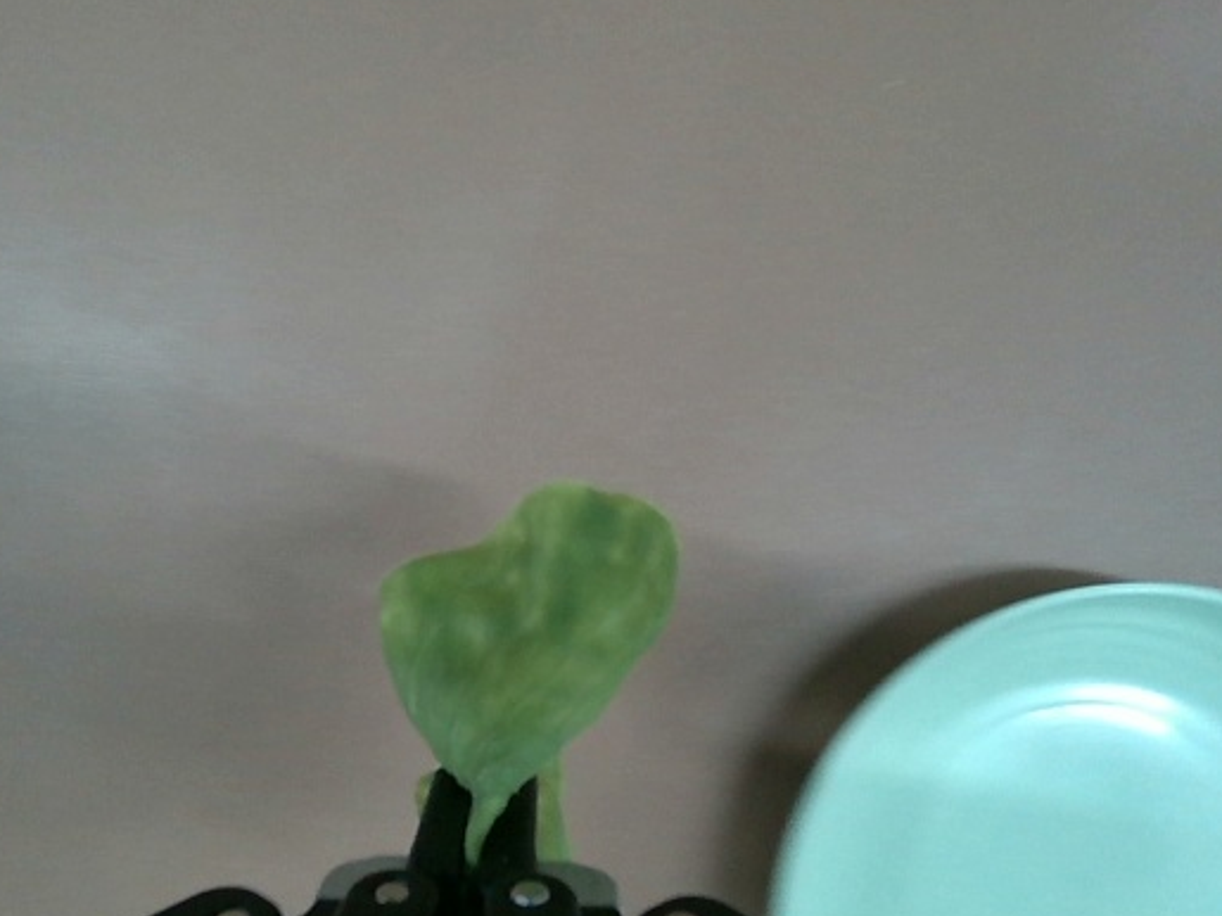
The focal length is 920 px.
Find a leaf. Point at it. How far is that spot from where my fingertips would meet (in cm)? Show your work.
Where the fingertips would meet: pixel (483, 851), depth ≈ 16.4 cm
Leaf: pixel (532, 627), depth ≈ 15.4 cm
Ahead = object depth - fingertip depth = 15.4 - 16.4 = -1.0 cm
Right of the fingertips ≈ 0.9 cm
Down from the fingertips ≈ -4.2 cm
Straight-line distance = √(ahead² + right² + down²) = √((-1.0)² + 0.9² + (-4.2)²) = 4.4 cm
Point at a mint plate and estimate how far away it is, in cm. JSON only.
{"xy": [1068, 824], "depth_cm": 27.3}
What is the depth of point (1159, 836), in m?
0.274
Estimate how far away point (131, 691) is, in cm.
26.9
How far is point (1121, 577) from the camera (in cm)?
27.5
